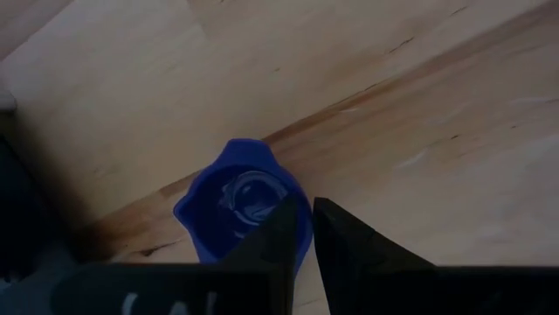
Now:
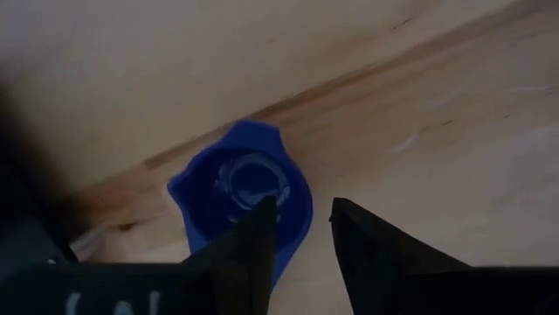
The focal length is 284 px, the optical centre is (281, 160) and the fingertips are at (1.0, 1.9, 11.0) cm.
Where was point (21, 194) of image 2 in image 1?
[50, 225]
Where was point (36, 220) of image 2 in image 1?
[64, 250]
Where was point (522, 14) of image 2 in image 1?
[522, 28]
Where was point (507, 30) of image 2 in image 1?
[508, 44]
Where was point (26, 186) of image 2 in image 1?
[54, 218]
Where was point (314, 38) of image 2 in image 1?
[317, 64]
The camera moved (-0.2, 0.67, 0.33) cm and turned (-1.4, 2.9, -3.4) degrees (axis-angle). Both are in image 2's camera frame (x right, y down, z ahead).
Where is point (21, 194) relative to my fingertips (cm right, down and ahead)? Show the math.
In image 1: (50, 225)
Lens distortion: small
Without the rotation = (50, 225) rotated by (1.4, -2.9, 3.4) degrees = (23, 206)
Shift in y = 206 − 194 = 12 px
Pixels from centre = 206 − 160 = 46 px
Depth = (focal length × move down − pixels from centre × move ahead) / shift = (284 × 0.67 − 46 × 0.33) / 12 = (190.28 − 15.18) / 12 = 175.1 / 12 = 14.6 cm
Right of the camera = (x − centre x) × depth / focal length = (21 − 281) × 14.6 / 284 = -13.4 cm
Down from the camera = (y − centre y) × depth / focal length = (194 − 160) × 14.6 / 284 = 1.7 cm
Offset = (right, down, depth) − fingertips = (-13.4, 1.7, 14.6) − (1.0, 1.9, 11.0) = (-14.4, -0.2, 3.6) cm
If I closed now, would that point be between the fingertips? no
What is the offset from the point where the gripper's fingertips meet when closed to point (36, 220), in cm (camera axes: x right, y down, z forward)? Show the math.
In image 1: (64, 250)
Lens distortion: small
Without the rotation = (64, 250) rotated by (1.4, -2.9, 3.4) degrees = (37, 232)
Shift in y = 232 − 220 = 12 px
Pixels from centre = 232 − 160 = 72 px
Depth = (focal length × move down − pixels from centre × move ahead) / shift = (284 × 0.67 − 72 × 0.33) / 12 = (190.28 − 23.76) / 12 = 166.52 / 12 = 13.9 cm
Right of the camera ≈ -12.2 cm
Down from the camera ≈ 3.0 cm
Offset = (right, down, depth) − fingertips = (-12.2, 3.0, 13.9) − (1.0, 1.9, 11.0) = (-13.2, 1.1, 2.9) cm
If I closed now, would that point be between the fingertips? no
